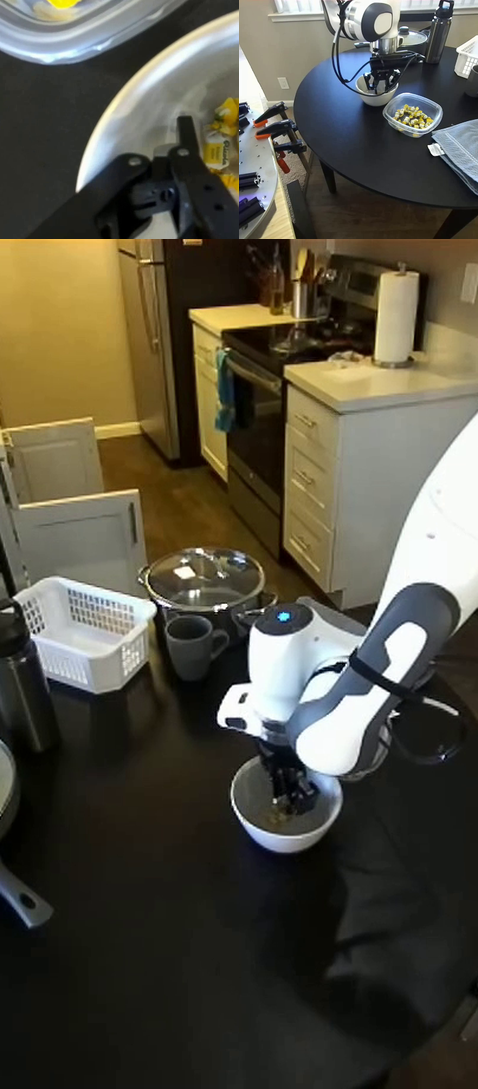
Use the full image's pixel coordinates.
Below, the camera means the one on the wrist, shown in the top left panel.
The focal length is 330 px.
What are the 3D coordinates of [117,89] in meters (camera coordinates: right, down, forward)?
(-0.001, -0.017, 0.189)

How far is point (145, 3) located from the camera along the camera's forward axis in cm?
11.8

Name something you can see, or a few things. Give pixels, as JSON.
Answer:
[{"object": "clear plastic container", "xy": [46, 47]}]

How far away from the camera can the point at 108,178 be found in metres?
0.111

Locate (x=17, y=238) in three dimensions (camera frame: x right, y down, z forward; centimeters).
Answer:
(-6.7, 7.9, 23.5)

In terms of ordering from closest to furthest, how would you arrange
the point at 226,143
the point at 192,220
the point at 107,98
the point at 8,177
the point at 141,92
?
the point at 192,220 < the point at 141,92 < the point at 226,143 < the point at 107,98 < the point at 8,177

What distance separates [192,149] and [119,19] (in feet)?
0.188

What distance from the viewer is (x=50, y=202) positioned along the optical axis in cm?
22.2

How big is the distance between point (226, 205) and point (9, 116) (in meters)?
0.152

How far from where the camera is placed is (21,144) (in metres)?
0.210

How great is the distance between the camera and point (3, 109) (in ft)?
0.667

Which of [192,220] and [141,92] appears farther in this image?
[141,92]

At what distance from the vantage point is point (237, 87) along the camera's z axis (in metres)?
0.169

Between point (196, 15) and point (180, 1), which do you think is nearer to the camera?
point (180, 1)

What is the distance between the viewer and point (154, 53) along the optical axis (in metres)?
0.179

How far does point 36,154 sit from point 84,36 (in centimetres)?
10.7

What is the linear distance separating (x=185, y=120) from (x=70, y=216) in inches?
3.26

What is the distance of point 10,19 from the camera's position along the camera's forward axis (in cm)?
13.3
